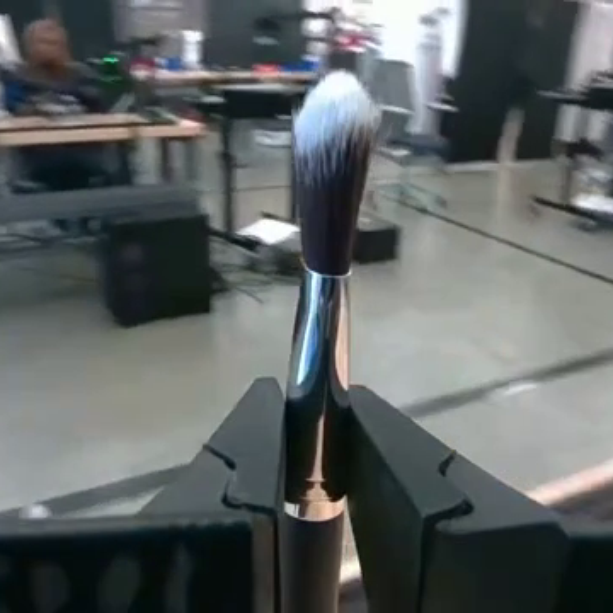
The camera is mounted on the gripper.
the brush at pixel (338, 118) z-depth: 8 centimetres
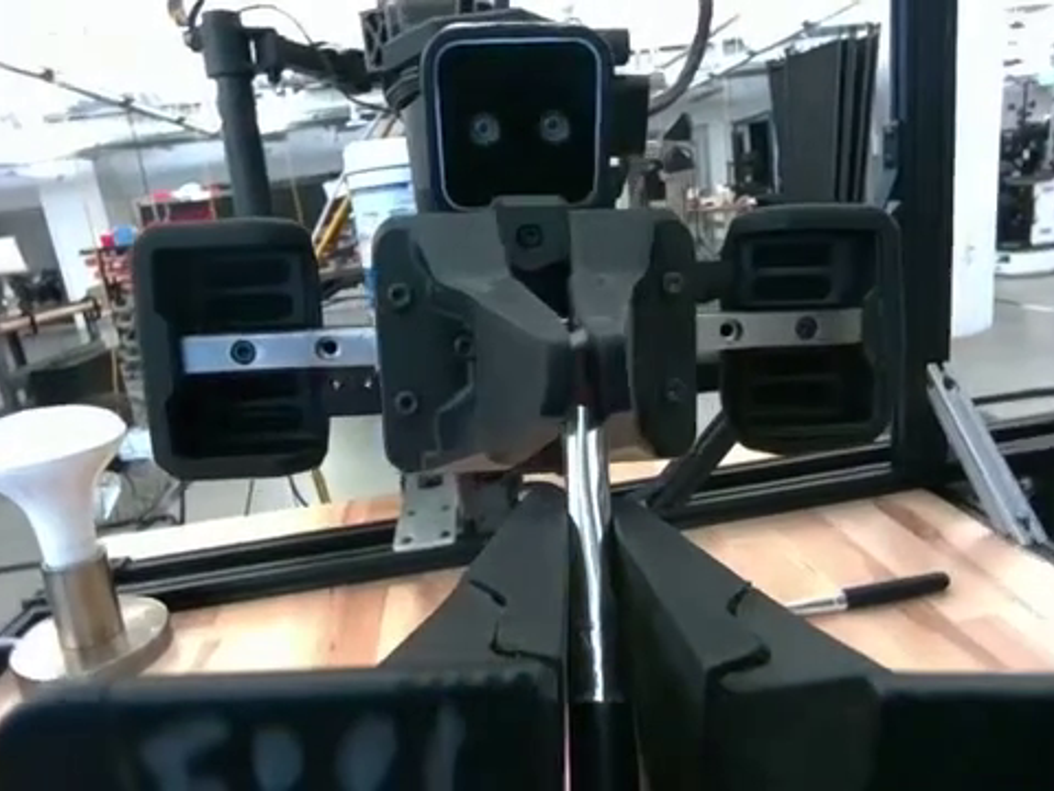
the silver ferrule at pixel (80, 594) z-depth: 47 centimetres
